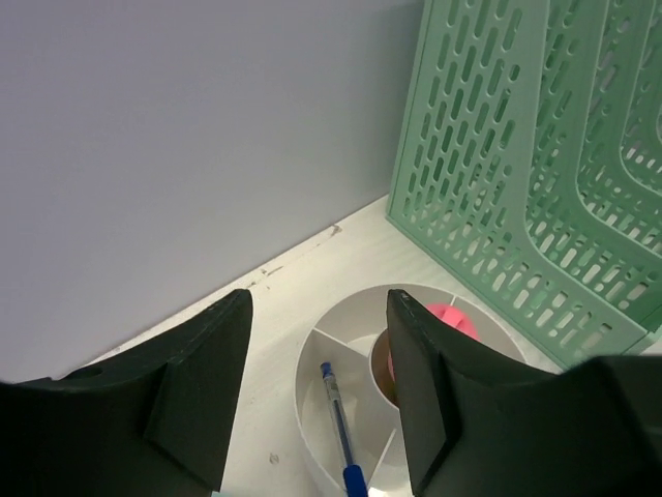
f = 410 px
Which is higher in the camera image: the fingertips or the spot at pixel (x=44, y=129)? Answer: the spot at pixel (x=44, y=129)
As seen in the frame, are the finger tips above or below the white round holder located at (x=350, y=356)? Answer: above
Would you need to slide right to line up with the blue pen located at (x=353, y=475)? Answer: yep
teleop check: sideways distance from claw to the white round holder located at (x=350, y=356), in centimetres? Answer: right: 1.6 cm
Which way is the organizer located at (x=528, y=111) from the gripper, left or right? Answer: right
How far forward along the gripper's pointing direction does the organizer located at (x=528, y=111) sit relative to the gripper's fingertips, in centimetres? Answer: about 16.5 cm
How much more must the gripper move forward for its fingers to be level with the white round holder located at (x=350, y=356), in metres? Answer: about 0.027 m
